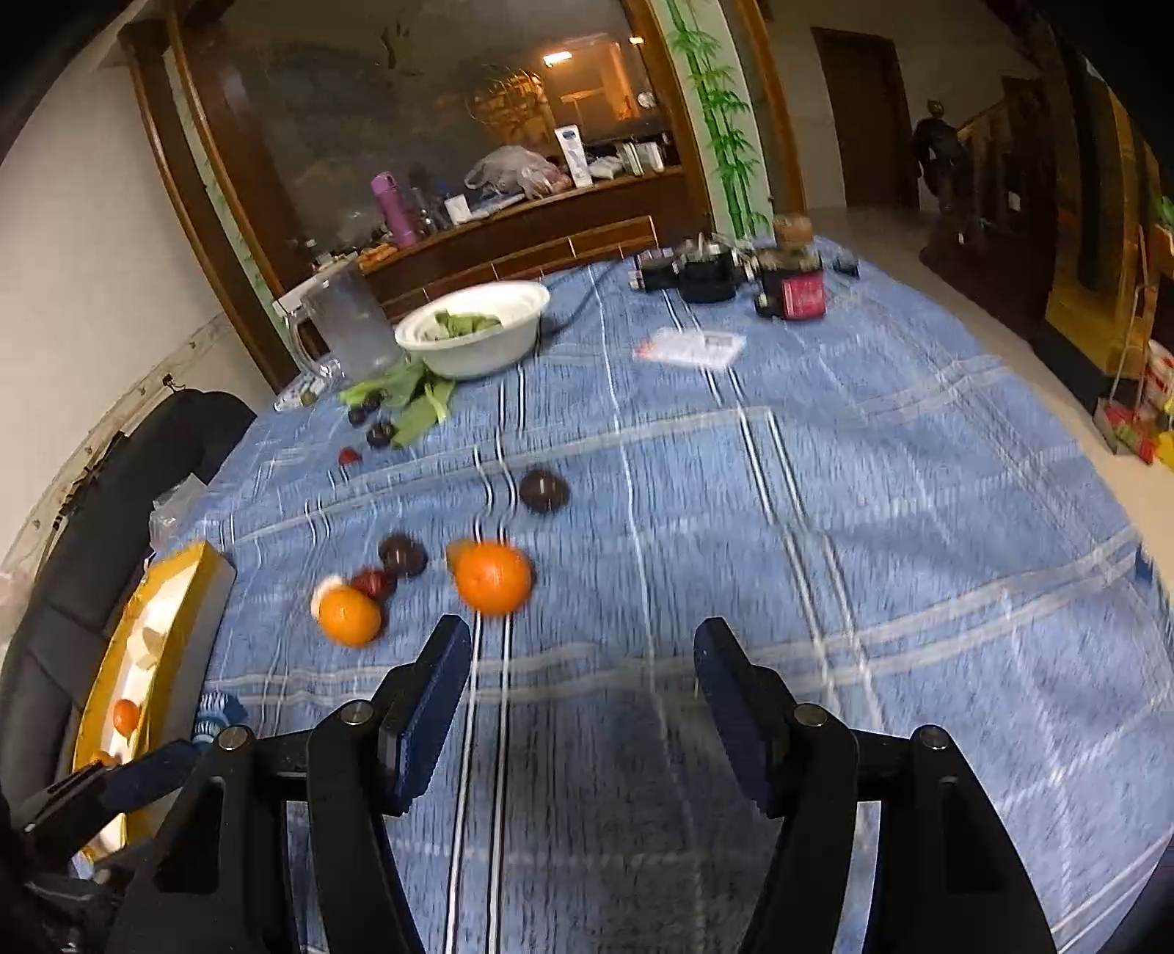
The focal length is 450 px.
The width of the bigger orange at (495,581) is 3.6 cm.
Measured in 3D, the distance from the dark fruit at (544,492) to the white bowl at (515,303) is 26.9 cm.
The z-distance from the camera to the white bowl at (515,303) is 42.3 cm.
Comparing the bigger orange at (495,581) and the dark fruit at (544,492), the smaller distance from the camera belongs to the bigger orange.
